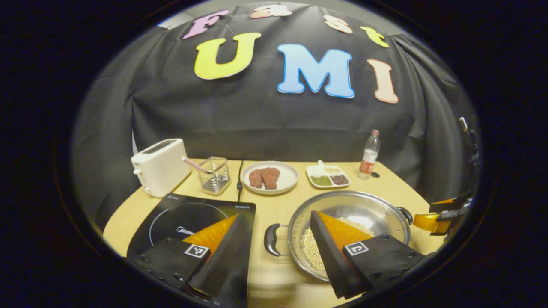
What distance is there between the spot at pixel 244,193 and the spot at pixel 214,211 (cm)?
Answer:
16.7
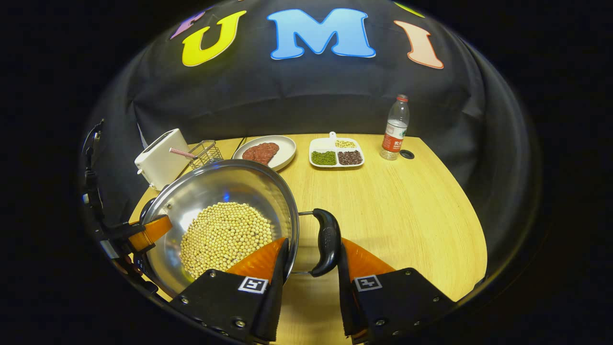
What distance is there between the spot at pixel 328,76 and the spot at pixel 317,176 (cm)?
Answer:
36.9
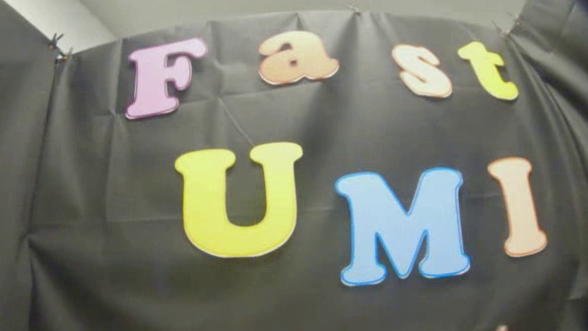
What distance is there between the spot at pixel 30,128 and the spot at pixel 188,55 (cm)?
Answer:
69.8
